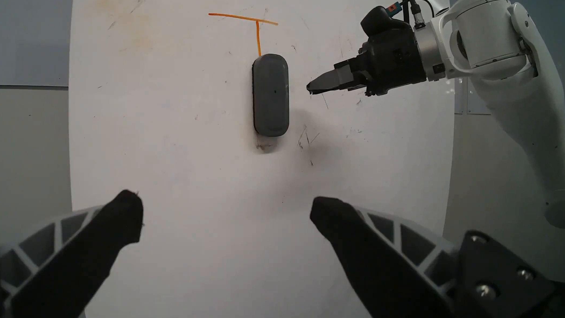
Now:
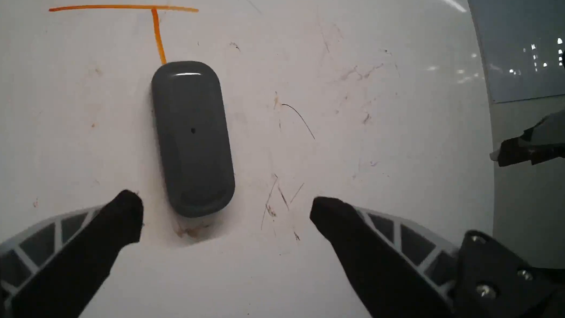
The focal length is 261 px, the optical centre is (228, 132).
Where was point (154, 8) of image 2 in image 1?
[257, 20]
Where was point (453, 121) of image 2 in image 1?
[420, 115]
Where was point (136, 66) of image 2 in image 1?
[246, 53]
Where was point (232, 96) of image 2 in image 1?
[289, 76]
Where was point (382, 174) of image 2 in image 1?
[364, 139]
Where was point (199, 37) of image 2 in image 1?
[277, 40]
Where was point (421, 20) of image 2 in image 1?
hidden
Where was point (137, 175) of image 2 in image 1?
[242, 111]
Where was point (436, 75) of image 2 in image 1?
hidden
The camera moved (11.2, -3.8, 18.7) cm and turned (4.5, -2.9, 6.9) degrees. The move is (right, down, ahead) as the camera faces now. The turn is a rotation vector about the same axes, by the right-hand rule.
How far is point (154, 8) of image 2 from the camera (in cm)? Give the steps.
In image 1: (257, 20)
Lens distortion: small
With the camera's turn undone = (257, 20) rotated by (-4.5, 2.9, -6.9) degrees = (257, 40)
Parallax in x = 257 - 154 = 103 px
Pixels from centre = 257 - 228 = 29 px
Depth = (focal length × move right - pixels from centre × move ahead) / parallax = (261 × 11.2 - 29 × 18.7) / 103 = (2923.2 - 542.3) / 103 = 2380.9 / 103 = 23.1 cm
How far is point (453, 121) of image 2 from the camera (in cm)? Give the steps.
In image 1: (420, 115)
Lens distortion: too large to triangulate
Depth by eye ≈ 48.6 cm
